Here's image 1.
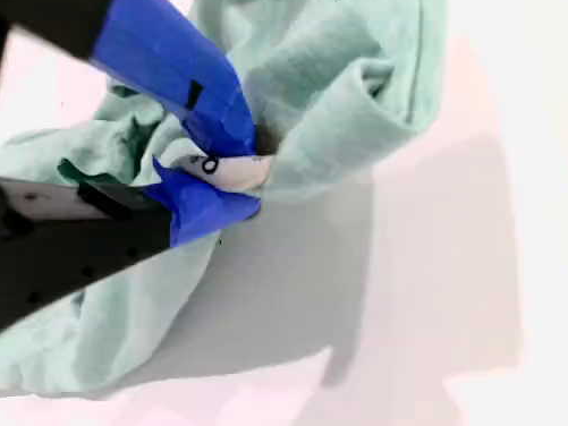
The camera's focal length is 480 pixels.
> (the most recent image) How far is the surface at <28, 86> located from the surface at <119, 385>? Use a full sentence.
A string stretched from the surface at <28, 86> to the surface at <119, 385> would measure 250 millimetres.
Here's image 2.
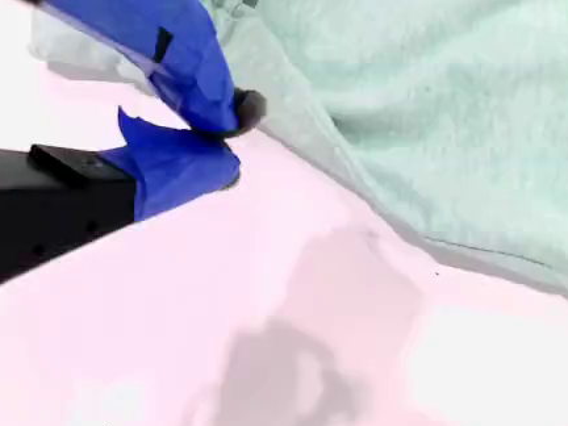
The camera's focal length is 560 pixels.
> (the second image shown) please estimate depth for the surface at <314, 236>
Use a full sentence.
Seen from the camera, the surface at <314, 236> lies at a depth of 178 millimetres.
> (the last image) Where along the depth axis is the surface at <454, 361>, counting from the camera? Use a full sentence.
The surface at <454, 361> appears at a camera distance of 150 millimetres.
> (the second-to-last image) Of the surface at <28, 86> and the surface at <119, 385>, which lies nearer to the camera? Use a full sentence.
Depth-wise, of the surface at <28, 86> and the surface at <119, 385>, the nearer is the surface at <119, 385>.
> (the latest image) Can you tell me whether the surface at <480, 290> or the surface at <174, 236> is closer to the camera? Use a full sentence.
Looking at the surface at <480, 290> and the surface at <174, 236>, what sits nearer the lens is the surface at <480, 290>.
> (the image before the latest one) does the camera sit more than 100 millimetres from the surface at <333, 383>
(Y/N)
Y
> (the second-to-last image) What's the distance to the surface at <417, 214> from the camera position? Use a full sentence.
Looking through the camera, the surface at <417, 214> is about 162 millimetres away.
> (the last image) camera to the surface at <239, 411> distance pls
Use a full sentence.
The distance from the camera to the surface at <239, 411> is 182 millimetres.
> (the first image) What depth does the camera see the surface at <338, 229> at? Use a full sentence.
The distance between the lens and the surface at <338, 229> is 176 millimetres.
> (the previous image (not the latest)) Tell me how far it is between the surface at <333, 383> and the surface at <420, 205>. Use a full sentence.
The real-world distance between the surface at <333, 383> and the surface at <420, 205> is approximately 70 millimetres.
